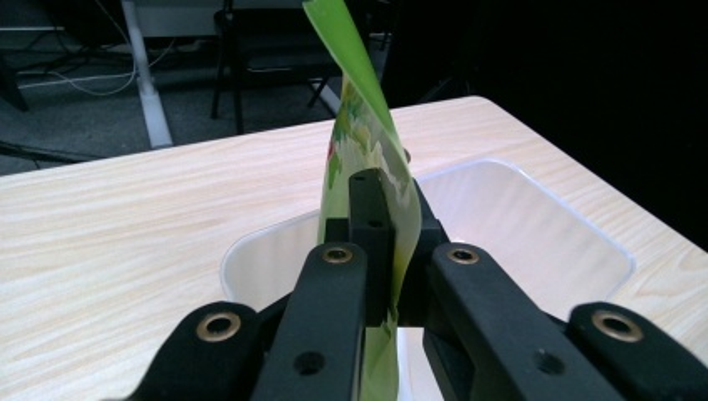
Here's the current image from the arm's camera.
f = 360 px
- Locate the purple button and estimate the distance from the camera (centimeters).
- not in the image
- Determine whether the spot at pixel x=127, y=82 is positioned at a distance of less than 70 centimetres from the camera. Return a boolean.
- false
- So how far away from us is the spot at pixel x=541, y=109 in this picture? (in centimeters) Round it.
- 101 centimetres
